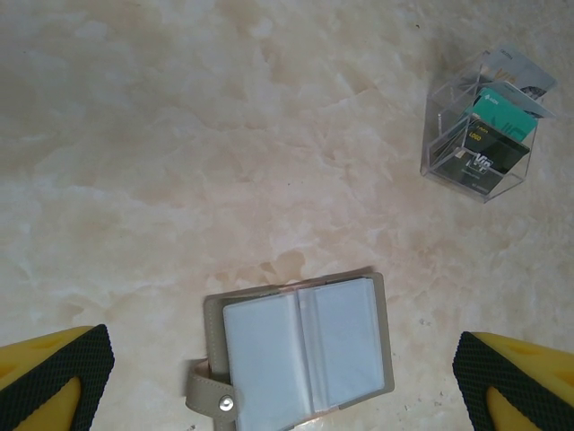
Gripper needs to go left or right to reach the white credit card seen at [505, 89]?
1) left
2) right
2
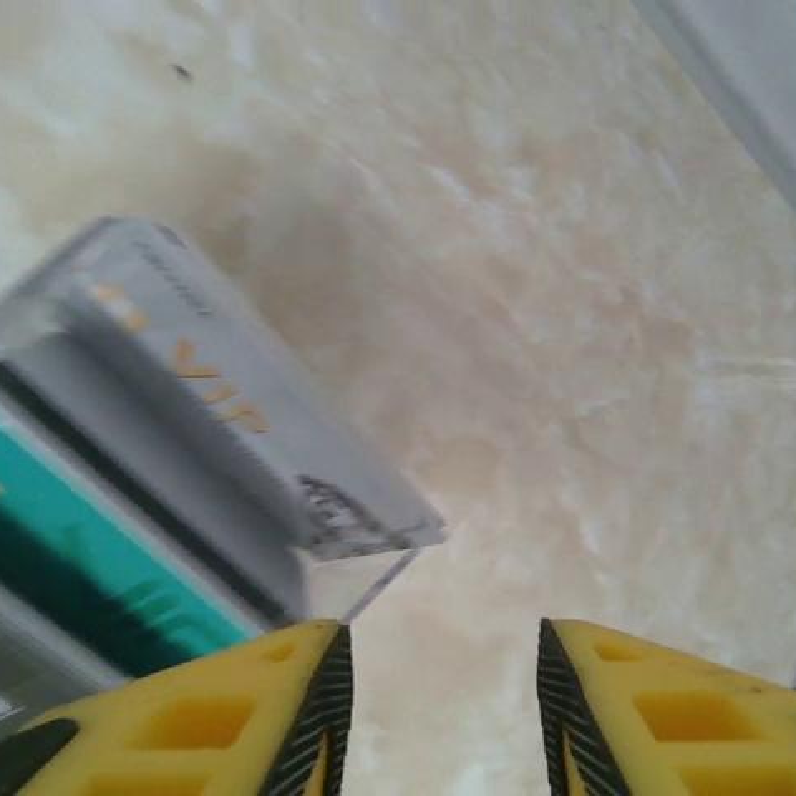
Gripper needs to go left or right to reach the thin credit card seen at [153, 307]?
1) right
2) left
2
